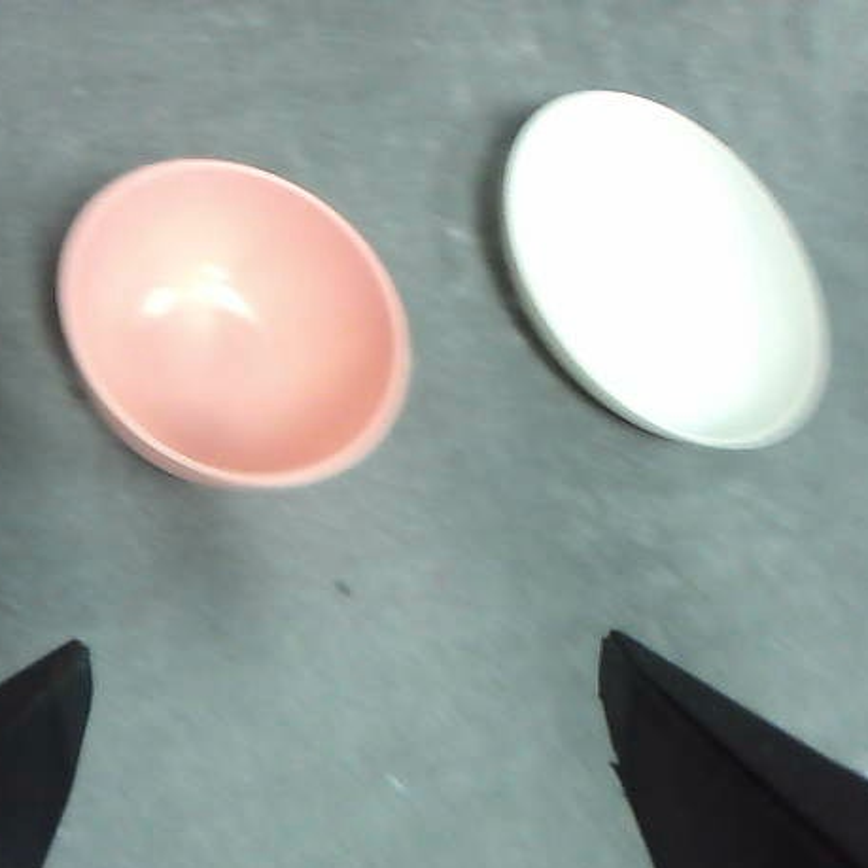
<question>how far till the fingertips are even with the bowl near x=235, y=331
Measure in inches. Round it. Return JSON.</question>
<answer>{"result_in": 9}</answer>
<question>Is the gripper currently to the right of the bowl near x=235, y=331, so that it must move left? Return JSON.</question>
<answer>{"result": true}</answer>
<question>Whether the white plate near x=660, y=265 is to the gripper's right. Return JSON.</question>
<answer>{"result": true}</answer>
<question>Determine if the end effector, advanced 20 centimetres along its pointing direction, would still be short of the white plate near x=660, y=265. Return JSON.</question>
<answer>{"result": true}</answer>
